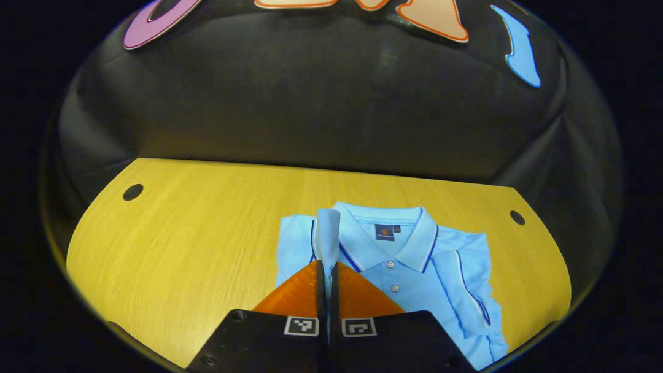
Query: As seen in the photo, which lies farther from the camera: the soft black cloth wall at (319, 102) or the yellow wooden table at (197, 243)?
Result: the soft black cloth wall
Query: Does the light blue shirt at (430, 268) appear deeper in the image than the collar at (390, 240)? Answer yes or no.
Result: no
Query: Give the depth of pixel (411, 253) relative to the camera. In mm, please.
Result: 208 mm
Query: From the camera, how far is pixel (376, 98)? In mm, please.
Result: 264 mm
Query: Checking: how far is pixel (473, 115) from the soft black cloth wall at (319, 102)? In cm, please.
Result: 28.2 cm
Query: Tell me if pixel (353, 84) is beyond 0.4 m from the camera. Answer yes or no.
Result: no
